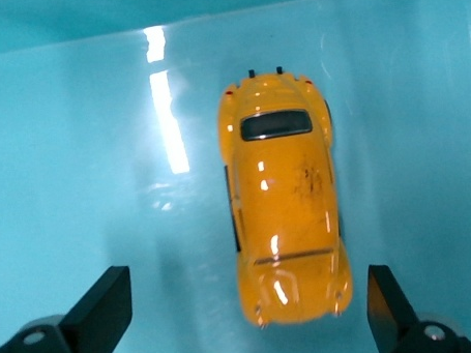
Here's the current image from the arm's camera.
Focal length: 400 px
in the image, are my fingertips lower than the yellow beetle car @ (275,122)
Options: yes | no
yes
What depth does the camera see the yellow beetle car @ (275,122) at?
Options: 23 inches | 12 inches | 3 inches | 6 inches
6 inches
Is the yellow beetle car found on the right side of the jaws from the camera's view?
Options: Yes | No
Yes
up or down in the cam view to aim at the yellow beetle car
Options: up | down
up
